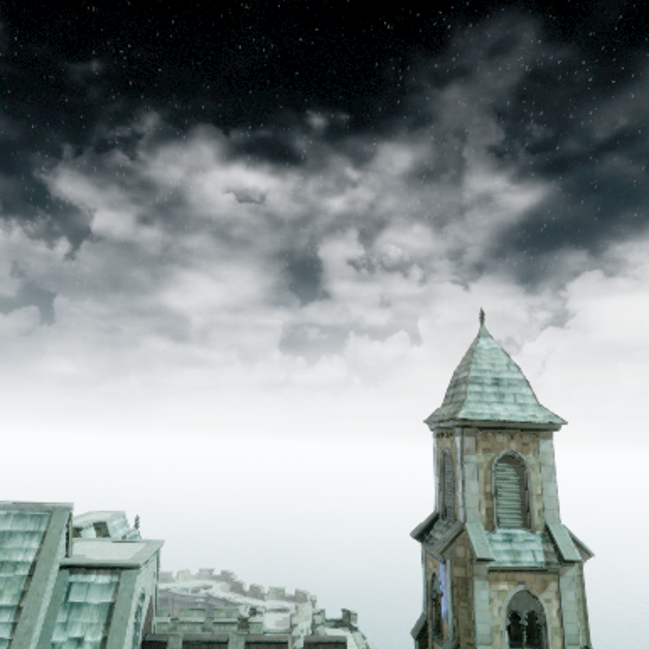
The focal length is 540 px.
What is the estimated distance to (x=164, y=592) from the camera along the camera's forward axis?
80.2m

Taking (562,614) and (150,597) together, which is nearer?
(562,614)

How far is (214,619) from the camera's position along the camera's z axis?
154 feet

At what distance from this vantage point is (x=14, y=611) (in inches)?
935

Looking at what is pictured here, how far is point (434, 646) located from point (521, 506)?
852cm

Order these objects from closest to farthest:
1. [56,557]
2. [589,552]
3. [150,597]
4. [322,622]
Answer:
[56,557] → [589,552] → [150,597] → [322,622]

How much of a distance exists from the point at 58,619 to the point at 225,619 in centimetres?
2519

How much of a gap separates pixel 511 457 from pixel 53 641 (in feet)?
74.3

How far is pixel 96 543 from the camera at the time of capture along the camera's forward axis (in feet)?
101

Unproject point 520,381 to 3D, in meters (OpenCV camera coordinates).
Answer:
(10.69, 3.27, 29.86)

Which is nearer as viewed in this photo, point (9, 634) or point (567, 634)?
point (9, 634)

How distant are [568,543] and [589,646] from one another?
14.9 feet

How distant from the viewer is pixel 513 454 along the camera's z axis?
28.2 m

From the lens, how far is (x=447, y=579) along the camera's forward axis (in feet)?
89.4

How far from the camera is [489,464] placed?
2802 centimetres

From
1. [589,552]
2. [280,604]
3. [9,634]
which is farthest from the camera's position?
[280,604]

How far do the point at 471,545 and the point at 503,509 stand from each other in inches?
108

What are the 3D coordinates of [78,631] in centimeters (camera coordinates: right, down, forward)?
(-1071, 1346, 2485)

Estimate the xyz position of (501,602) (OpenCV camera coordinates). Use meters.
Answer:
(8.13, 12.80, 26.00)

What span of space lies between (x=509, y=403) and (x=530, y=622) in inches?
472

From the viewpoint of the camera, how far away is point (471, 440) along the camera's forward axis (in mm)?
28207

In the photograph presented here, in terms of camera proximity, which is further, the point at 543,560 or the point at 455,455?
the point at 455,455

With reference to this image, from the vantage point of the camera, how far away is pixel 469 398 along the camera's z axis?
95.3ft
